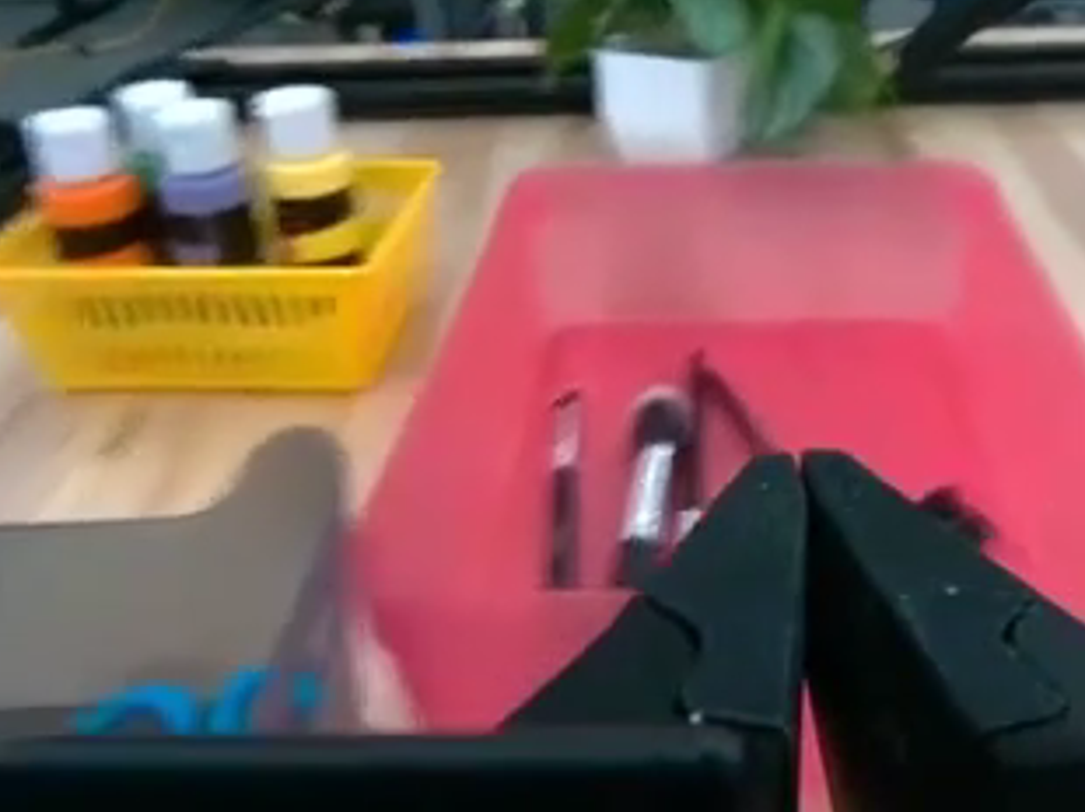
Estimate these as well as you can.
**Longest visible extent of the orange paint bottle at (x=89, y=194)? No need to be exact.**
Approx. 59 mm

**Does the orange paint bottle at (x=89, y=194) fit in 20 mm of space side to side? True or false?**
False

